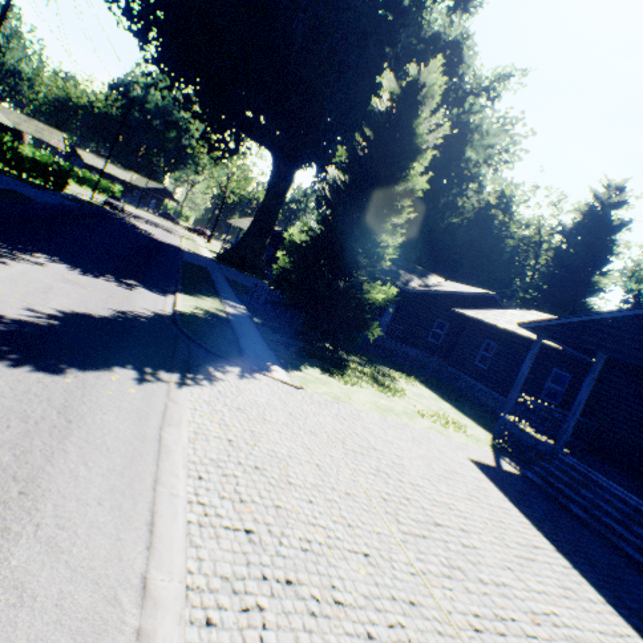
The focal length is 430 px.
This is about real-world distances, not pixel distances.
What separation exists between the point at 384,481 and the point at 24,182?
41.0 meters

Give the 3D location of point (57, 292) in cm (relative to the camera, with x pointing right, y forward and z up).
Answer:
(-670, 1082, 76)

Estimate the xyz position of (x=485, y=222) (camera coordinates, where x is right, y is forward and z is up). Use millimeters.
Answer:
(19481, 49550, 11865)

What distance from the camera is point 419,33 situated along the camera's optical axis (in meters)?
40.3

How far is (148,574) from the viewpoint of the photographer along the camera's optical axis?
13.3 feet

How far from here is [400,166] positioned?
17.9 m

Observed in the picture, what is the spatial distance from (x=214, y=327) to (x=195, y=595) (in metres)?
10.6

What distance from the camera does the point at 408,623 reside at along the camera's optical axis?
16.2 feet

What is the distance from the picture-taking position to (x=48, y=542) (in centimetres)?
392

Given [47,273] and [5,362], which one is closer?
[5,362]

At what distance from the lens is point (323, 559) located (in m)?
5.27

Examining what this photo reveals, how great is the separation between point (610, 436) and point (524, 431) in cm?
522

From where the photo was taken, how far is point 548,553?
853cm

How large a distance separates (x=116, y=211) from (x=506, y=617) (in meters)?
54.3

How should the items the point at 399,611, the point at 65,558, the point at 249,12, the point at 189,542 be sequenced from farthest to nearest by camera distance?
the point at 249,12 → the point at 399,611 → the point at 189,542 → the point at 65,558

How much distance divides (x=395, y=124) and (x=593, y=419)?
15.2 meters

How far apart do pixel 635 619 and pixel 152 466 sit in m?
8.28

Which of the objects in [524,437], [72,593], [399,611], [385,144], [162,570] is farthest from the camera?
[385,144]

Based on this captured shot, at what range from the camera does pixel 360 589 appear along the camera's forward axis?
5096 millimetres

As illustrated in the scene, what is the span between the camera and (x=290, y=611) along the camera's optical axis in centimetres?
433

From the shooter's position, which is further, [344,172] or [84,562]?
[344,172]

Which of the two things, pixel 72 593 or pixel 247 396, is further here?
pixel 247 396

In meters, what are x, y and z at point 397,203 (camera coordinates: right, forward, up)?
(3.53, 19.23, 5.47)
